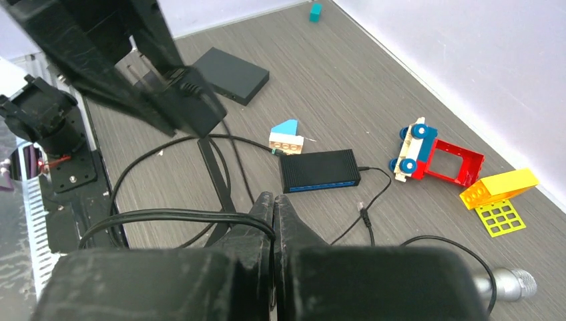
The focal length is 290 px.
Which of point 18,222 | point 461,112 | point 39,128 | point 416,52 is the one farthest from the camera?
point 416,52

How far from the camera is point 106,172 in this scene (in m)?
0.527

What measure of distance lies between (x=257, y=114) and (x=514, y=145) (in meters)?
0.529

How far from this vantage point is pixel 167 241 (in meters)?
0.464

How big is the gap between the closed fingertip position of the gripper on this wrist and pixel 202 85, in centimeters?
9.9

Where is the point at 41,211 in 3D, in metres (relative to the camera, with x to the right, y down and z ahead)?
(-0.398, 0.079, 0.477)

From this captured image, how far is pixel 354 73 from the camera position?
694 mm

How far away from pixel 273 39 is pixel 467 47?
43.9 cm

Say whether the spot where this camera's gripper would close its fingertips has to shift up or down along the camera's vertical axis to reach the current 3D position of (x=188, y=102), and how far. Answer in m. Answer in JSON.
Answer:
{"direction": "up", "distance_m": 0.060}

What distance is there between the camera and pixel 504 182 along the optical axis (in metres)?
0.476

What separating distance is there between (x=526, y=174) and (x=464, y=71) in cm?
25.2

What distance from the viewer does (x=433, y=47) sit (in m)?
0.655

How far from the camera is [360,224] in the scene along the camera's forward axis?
49.4cm

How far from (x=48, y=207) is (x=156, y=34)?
0.437 meters

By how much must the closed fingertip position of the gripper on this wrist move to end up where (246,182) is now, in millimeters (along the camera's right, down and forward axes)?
(-56, 16, 374)

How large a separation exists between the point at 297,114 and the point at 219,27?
1.174 ft

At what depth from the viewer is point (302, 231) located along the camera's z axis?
9.1cm

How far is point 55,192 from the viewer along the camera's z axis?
49.1cm

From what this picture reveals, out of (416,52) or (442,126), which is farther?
(416,52)

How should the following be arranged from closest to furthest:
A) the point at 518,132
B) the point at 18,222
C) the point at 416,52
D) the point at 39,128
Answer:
the point at 39,128 < the point at 18,222 < the point at 518,132 < the point at 416,52

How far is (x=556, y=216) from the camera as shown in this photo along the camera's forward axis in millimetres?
518

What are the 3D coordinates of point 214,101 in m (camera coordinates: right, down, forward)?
(-0.046, -0.045, 0.206)

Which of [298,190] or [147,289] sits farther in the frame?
[298,190]

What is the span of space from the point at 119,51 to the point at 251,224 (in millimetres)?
210

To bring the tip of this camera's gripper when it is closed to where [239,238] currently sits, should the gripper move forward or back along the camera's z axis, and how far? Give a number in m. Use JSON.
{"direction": "back", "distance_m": 0.064}

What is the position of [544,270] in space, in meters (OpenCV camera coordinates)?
(0.432, 0.173, 0.466)

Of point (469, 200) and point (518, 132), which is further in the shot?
point (518, 132)
